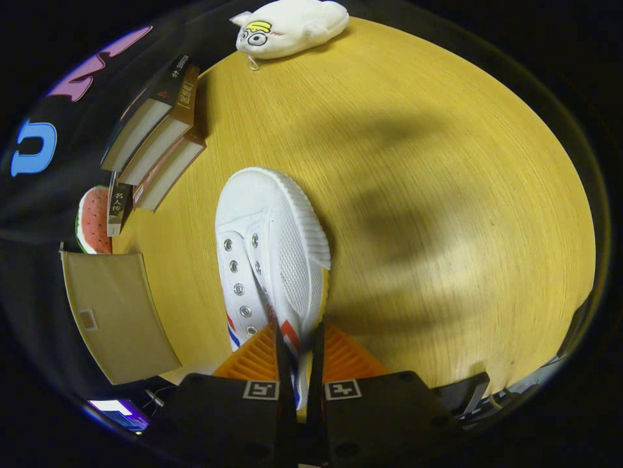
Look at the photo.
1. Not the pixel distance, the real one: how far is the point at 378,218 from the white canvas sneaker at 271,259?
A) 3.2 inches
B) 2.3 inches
A) 3.2 inches
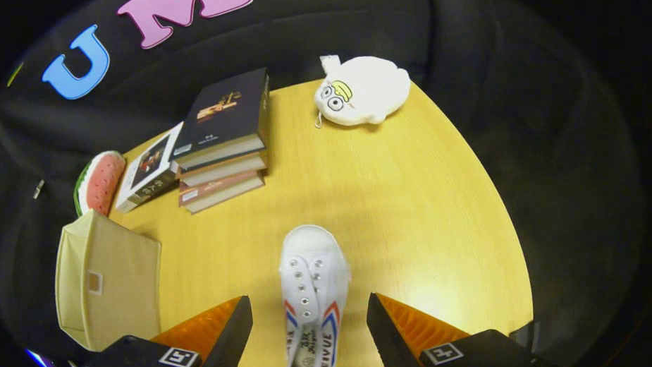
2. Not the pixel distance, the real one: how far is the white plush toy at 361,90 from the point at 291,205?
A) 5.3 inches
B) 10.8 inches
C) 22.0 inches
B) 10.8 inches
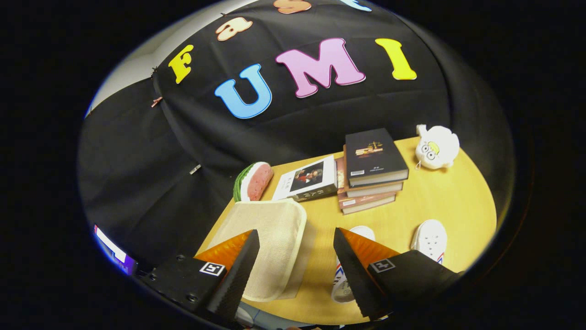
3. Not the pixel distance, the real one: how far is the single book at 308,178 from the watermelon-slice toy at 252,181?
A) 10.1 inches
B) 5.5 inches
A) 10.1 inches
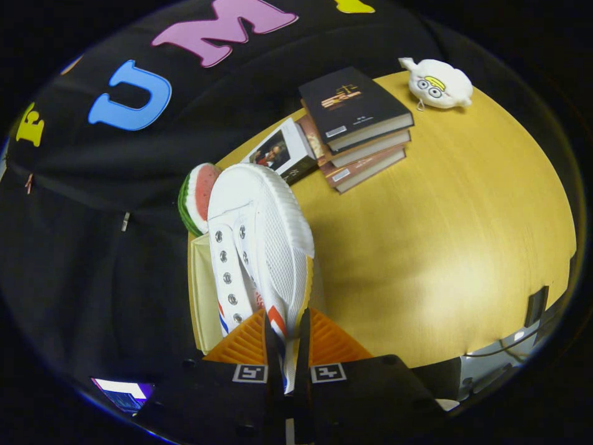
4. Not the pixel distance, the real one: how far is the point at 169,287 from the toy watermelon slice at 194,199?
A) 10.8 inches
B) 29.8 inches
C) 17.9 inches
B) 29.8 inches
